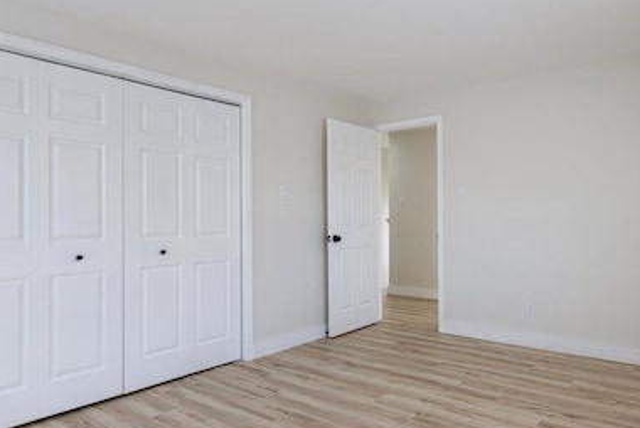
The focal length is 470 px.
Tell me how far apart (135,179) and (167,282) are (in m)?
0.78

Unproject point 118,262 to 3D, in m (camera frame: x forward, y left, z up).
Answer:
(3.35, 1.33, -0.33)

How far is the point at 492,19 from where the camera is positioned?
2932mm

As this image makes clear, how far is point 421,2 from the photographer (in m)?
2.73

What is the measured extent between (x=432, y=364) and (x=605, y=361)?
1.43 metres

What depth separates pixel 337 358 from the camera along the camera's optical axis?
400 cm

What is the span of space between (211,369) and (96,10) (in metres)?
2.62

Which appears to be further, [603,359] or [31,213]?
[603,359]

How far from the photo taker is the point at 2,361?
9.39ft

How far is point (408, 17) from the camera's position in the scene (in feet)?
9.70

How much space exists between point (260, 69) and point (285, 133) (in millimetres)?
591

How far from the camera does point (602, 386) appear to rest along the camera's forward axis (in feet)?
10.0

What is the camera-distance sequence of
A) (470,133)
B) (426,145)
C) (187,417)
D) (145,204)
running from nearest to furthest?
(187,417) → (145,204) → (470,133) → (426,145)

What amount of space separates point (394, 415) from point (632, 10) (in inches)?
113

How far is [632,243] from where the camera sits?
3547 mm

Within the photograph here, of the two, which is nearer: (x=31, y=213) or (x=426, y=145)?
(x=31, y=213)

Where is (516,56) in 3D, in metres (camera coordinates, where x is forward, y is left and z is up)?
(3.64, -1.59, 1.26)

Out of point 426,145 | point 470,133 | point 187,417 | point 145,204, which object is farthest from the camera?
point 426,145

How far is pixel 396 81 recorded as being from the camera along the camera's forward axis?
446 centimetres

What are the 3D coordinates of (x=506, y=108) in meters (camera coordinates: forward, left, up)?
(4.27, -1.76, 0.99)

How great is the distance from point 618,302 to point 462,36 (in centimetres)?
248

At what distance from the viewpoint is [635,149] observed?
354 cm
